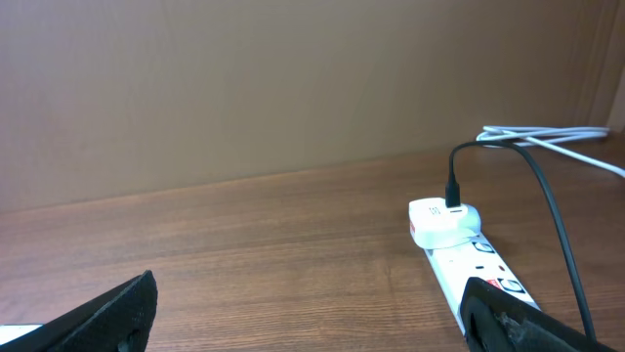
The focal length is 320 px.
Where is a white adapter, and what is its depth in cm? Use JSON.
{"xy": [445, 228], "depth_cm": 31.9}
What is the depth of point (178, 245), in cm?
46.2
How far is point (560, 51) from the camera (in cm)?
54.0
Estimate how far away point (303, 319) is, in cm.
31.0
